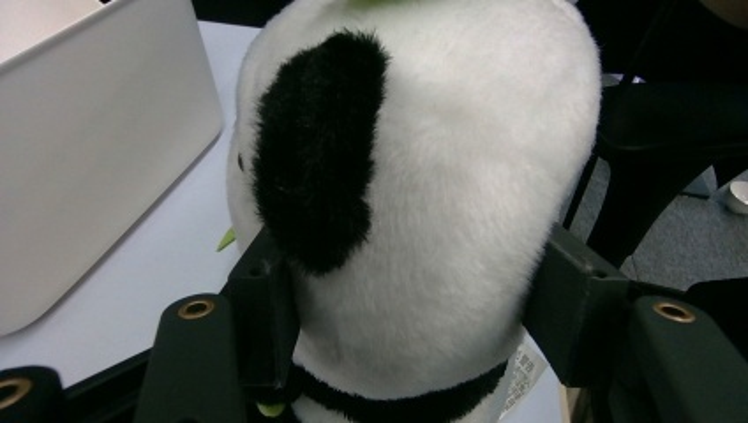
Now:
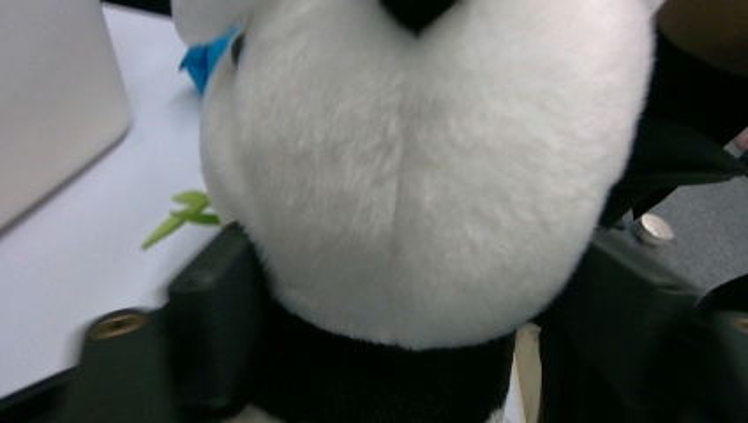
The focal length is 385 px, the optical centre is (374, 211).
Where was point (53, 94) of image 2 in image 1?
[174, 108]
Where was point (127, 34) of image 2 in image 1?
[216, 42]
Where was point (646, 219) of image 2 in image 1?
[736, 186]
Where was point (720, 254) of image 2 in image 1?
out of view
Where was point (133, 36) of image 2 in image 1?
[218, 45]
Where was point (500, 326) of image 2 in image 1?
on the gripper
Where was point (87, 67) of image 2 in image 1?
[194, 84]
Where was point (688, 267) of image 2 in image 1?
out of view
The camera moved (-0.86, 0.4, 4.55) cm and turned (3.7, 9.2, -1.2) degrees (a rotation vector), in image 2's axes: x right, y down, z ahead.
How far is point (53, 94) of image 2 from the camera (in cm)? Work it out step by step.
Match in image 1: (174, 108)
Lens distortion: small
With the camera's turn undone = (174, 108) rotated by (-3.7, -9.2, 1.2) degrees = (94, 120)
Shift in x = 94 - 53 = 41 px
Pixels from centre = 94 - 374 = -280 px
Depth = (focal length × move right - pixels from centre × move ahead) / shift = (385 × (-0.86) - (-280) × 4.55) / 41 = (-331.1 - (-1274)) / 41 = 942.9 / 41 = 23.0 cm
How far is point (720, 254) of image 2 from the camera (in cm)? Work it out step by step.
Match in image 1: out of view, so can't triangulate
Estimated depth ≈ 132.4 cm
